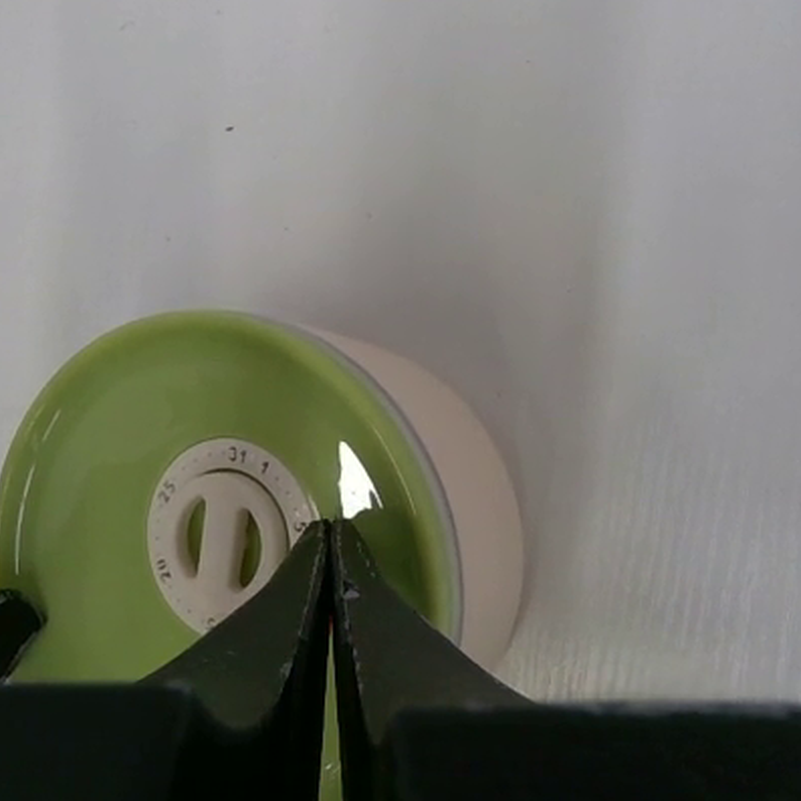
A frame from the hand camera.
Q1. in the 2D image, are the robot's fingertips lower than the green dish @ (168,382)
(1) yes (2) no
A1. (1)

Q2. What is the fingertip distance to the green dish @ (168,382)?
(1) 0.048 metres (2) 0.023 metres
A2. (1)

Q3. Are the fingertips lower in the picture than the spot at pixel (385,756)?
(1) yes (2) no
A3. (2)

